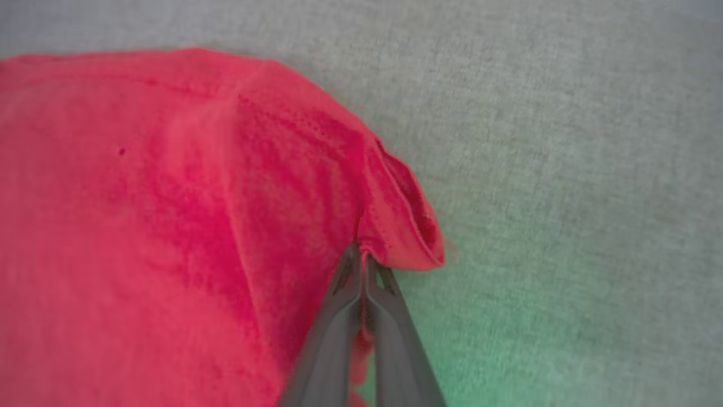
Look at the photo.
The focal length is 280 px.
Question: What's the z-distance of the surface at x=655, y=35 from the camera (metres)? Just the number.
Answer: 0.082

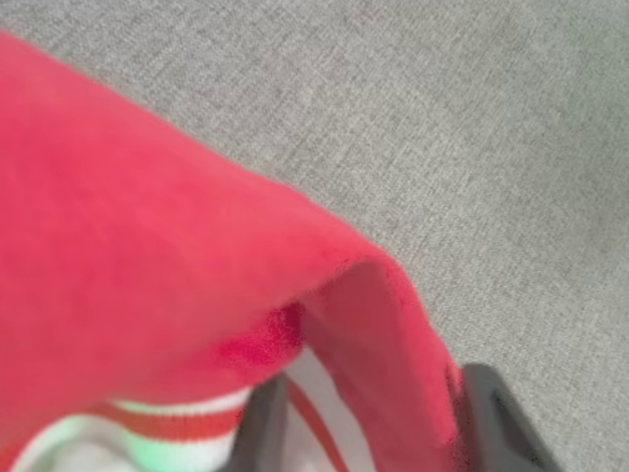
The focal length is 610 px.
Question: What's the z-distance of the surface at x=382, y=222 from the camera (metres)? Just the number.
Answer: 0.172

